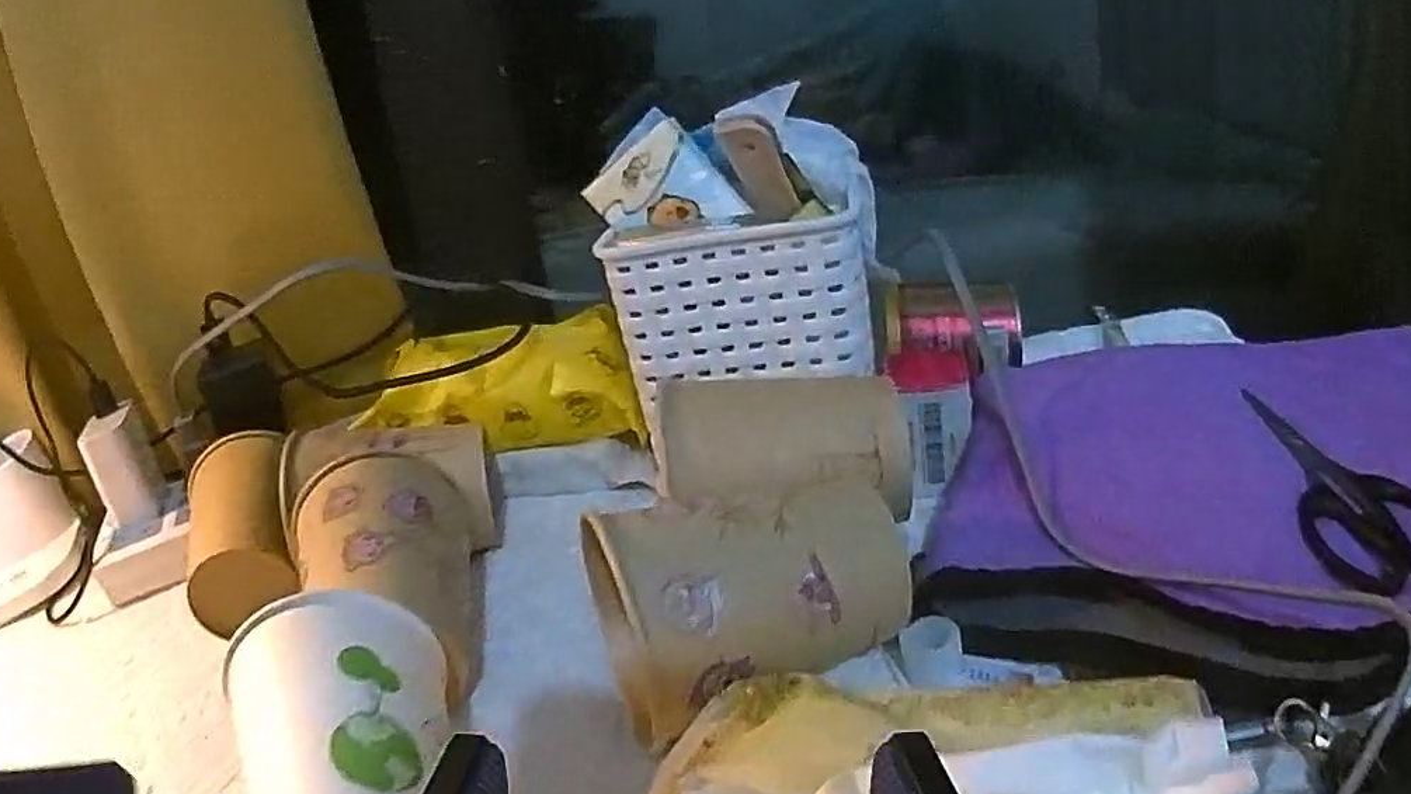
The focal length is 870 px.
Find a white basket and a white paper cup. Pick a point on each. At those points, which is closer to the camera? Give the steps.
White basket: pixel (702, 300), depth ≈ 31.5 cm
White paper cup: pixel (336, 686), depth ≈ 21.0 cm
Comparison: 21.0 < 31.5
Closer: white paper cup
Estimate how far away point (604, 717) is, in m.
0.270
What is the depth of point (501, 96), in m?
0.409
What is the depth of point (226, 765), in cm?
27.6
